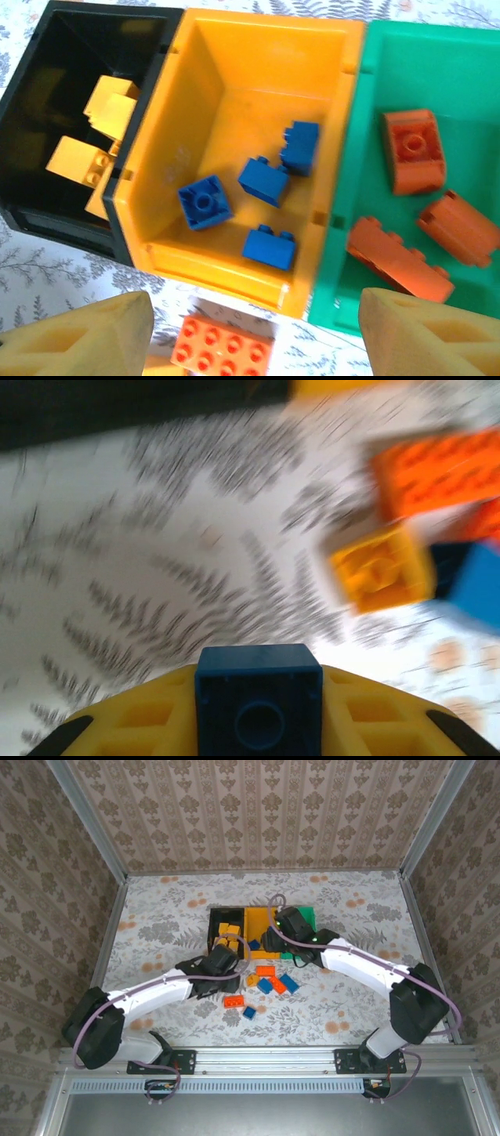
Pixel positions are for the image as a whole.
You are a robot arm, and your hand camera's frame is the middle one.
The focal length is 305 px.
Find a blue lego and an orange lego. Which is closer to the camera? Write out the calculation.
Blue lego: pixel (258, 692), depth ≈ 7.4 cm
Orange lego: pixel (437, 470), depth ≈ 13.6 cm
Depths: 7.4 < 13.6
Closer: blue lego
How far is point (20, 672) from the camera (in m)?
0.130
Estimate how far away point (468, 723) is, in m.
0.160
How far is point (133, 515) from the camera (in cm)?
13.6
